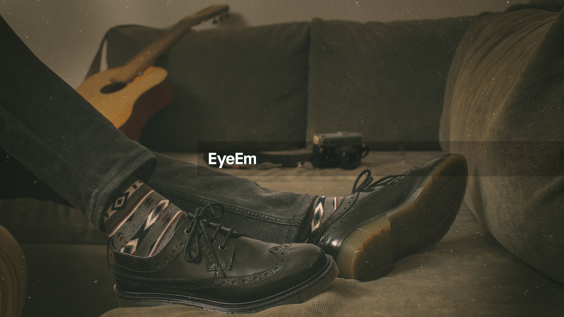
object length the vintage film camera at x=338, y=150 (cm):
12.9
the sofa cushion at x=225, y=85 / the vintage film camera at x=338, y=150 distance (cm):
32.6
